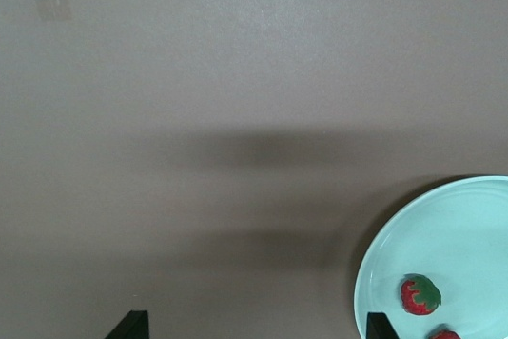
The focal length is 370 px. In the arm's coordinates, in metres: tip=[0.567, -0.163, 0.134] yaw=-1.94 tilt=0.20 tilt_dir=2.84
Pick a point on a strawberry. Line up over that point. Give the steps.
Strawberry: at (421, 297)
Where the gripper would land: (266, 207)
Gap right in the image ≈ 0.122 m
Gap up in the image ≈ -0.068 m
Image right, in the arm's axes = (cos(yaw), sin(yaw)) = (cos(-1.94), sin(-1.94)) = (-0.361, -0.933)
Image up, in the arm's axes = (-sin(yaw), cos(yaw)) = (0.933, -0.361)
Move = gap right * image right + gap up * image up = 0.122 * (-0.361, -0.933) + (-0.068) * (0.933, -0.361) = (-0.107, -0.089) m
Target = tip + move = (0.567, -0.163) + (-0.107, -0.089) = (0.460, -0.252) m
Distance to move = sqrt((-0.107)^2 + (-0.089)^2) = 0.139 m
Lined up already (within 0.02 m)? 0.139 >= 0.02, so no
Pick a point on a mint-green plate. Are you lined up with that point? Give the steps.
Mint-green plate: at (498, 240)
Where the gripper would land: (266, 207)
Gap right in the image ≈ 0.194 m
Gap up in the image ≈ -0.033 m
Image right, in the arm's axes = (cos(yaw), sin(yaw)) = (cos(-1.94), sin(-1.94)) = (-0.361, -0.933)
Image up, in the arm's axes = (-sin(yaw), cos(yaw)) = (0.933, -0.361)
Move = gap right * image right + gap up * image up = 0.194 * (-0.361, -0.933) + (-0.033) * (0.933, -0.361) = (-0.101, -0.169) m
Target = tip + move = (0.567, -0.163) + (-0.101, -0.169) = (0.466, -0.332) m
Distance to move = sqrt((-0.101)^2 + (-0.169)^2) = 0.197 m
Lined up (within 0.02 m)? 0.197 >= 0.02, so no
